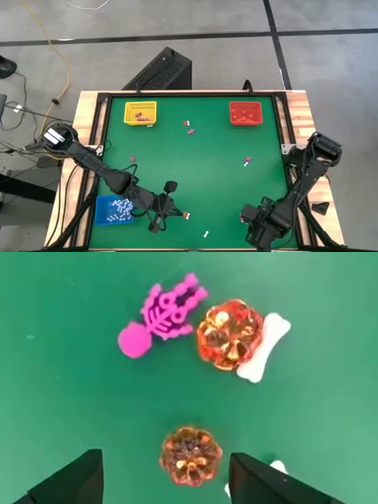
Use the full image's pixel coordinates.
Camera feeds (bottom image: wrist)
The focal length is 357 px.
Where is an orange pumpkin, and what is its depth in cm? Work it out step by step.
Location: (190, 456)
Endpoints: (173, 432), (207, 480)
Size in the image = √((207 − 173)² + (480 − 432)²) = 59 px
Real size ≈ 2.0 cm
Depth = focal length × real size / size in the image = 357 × 2.0 / 59 = 12.1 cm
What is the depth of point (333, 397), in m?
0.120
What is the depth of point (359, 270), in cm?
10.8
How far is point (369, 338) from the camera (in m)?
0.113
